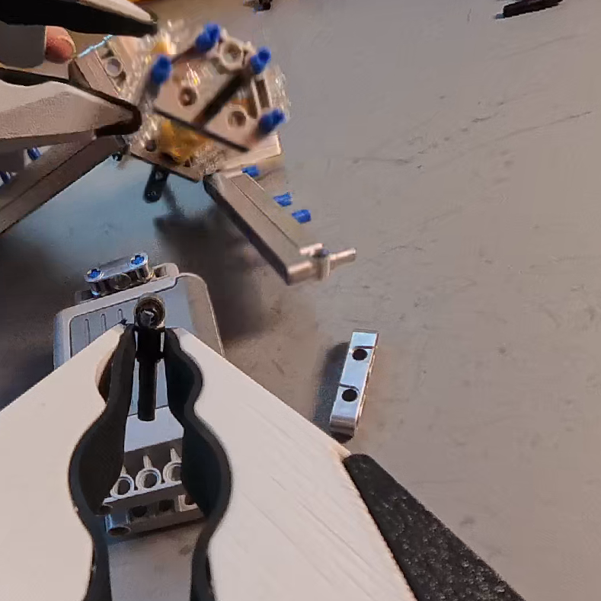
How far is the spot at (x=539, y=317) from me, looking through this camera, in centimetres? 22.1 cm
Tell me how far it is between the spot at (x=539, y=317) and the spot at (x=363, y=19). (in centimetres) 21.1 cm
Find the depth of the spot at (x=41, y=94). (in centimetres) 19.7 cm
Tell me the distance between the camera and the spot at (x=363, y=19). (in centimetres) 36.3 cm
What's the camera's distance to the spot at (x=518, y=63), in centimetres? 31.6 cm
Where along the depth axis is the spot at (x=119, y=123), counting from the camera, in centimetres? 20.9 cm
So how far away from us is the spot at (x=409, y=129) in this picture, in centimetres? 29.6 cm
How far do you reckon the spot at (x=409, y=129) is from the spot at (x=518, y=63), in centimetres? 5.7 cm
